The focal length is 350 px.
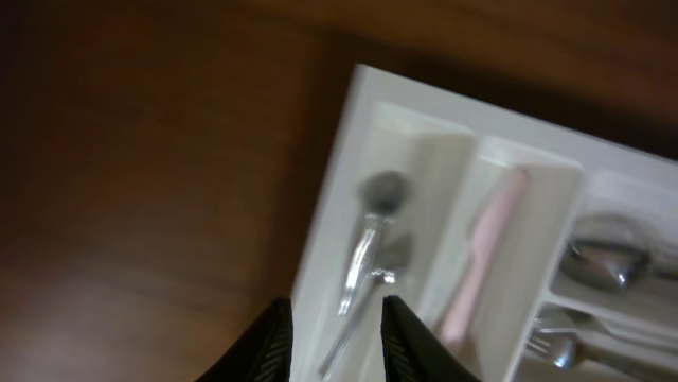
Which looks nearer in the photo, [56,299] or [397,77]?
[397,77]

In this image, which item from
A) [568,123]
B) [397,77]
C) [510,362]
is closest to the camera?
[397,77]

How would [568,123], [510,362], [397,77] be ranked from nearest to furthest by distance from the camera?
[397,77], [510,362], [568,123]

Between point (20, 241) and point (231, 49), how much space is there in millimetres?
250

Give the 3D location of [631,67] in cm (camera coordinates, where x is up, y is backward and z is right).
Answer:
(10.3, -28.2, 24.2)

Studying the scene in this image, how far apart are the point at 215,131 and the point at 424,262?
200 mm

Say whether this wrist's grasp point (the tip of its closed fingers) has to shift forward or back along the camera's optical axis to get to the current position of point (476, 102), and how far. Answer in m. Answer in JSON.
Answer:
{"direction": "forward", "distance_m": 0.143}

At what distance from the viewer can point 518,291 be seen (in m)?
0.270

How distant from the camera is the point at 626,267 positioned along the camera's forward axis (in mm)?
284

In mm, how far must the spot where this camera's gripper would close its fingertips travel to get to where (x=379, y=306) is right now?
221

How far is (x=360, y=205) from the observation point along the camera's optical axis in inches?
11.46

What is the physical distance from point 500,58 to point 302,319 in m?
0.261

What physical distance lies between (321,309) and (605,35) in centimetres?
33.1

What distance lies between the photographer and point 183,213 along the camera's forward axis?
0.296 meters

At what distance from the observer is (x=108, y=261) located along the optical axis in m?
0.301

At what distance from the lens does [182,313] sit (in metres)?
0.306

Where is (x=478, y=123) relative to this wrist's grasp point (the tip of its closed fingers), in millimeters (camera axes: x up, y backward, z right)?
(81, -144, 97)

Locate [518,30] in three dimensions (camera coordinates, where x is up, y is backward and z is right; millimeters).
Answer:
(132, -279, 146)

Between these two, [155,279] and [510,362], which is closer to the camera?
[510,362]

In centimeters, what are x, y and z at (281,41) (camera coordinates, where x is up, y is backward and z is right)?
(12.2, -28.0, -4.9)

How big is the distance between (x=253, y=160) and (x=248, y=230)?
0.061 m

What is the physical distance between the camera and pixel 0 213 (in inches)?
11.65

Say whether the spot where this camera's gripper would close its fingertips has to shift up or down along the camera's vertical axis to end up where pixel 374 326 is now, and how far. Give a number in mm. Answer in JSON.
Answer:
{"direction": "down", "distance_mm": 86}

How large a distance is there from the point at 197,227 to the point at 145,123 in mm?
97

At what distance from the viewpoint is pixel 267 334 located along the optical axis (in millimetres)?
70

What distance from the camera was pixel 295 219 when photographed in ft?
0.973

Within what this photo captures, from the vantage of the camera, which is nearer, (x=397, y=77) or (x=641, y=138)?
(x=397, y=77)
